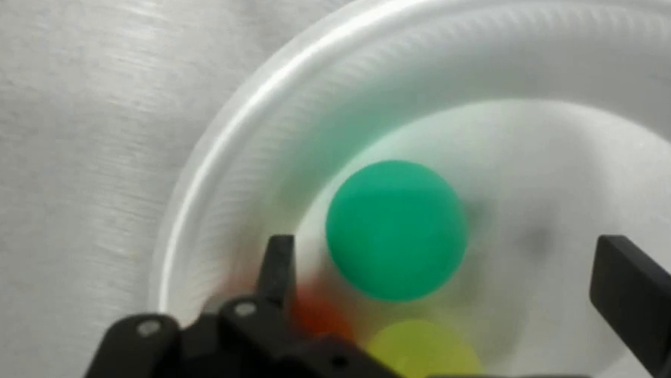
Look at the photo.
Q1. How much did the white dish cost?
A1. The photo can't show what the dish cost, so I can't tell.

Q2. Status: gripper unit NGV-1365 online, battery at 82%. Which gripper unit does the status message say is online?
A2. NGV-1365

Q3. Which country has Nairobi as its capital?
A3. Kenya

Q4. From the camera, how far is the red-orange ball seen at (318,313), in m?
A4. 0.182

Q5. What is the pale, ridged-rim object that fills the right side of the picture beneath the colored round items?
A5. It is a white dish, like a disposable plate or bowl.

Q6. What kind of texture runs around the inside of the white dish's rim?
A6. It has a band of fine, closely spaced ridges.

